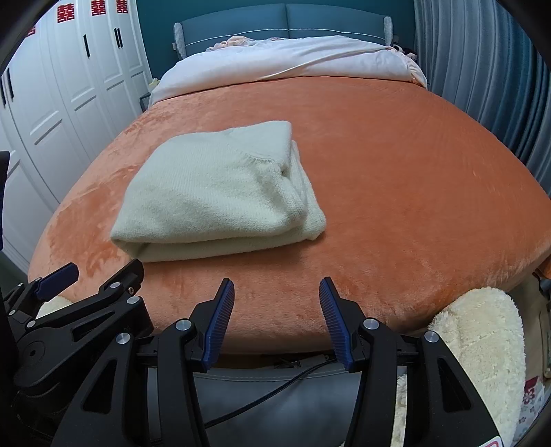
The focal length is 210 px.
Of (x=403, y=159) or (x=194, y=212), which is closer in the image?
(x=194, y=212)

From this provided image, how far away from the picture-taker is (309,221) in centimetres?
22.4

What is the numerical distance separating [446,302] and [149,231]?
35.0 cm

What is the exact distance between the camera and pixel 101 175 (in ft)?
1.319

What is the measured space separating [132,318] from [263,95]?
78.8cm

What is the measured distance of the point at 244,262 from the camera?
227mm

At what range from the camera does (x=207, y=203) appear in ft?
0.648

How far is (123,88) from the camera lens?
3.578 feet

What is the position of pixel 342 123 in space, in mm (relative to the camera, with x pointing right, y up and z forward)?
(154, 255, 441)

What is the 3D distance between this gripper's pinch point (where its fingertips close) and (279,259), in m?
0.098

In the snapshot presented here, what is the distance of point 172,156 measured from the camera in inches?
9.60

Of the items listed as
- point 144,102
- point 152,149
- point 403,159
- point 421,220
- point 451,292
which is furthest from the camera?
point 144,102

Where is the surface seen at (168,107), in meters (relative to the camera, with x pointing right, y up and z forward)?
(-0.470, 0.537, 0.721)

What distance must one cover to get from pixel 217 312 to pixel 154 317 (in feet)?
0.555

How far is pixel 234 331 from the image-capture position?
0.196 meters

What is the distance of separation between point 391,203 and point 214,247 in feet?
0.782

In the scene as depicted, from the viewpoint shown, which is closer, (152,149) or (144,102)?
(152,149)

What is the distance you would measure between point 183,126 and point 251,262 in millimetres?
517

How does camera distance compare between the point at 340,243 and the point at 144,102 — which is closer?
the point at 340,243

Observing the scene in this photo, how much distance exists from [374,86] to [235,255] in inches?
40.95

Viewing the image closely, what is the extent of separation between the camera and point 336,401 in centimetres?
15.3

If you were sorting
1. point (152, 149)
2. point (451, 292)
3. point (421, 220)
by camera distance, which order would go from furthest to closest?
point (152, 149) > point (421, 220) > point (451, 292)

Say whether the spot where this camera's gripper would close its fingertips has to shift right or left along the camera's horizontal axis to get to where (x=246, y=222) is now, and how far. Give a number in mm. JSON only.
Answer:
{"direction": "left", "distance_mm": 29}

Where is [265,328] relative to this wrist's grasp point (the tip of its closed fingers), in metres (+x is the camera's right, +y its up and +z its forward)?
(-0.013, -0.060, 0.066)

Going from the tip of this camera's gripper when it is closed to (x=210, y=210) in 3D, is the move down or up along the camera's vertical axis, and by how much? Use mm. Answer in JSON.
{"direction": "up", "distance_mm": 56}

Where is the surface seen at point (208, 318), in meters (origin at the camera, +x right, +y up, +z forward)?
(-0.029, -0.037, 0.082)

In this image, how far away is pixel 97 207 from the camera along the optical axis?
1.039 ft
